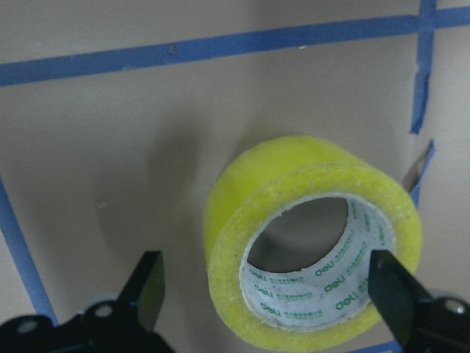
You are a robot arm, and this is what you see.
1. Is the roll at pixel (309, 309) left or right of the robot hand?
right
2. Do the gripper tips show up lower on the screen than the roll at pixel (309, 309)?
no
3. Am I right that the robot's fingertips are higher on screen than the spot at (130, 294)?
yes
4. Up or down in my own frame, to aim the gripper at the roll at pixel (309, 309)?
down
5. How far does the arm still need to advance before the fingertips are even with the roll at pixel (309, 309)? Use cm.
3.3cm
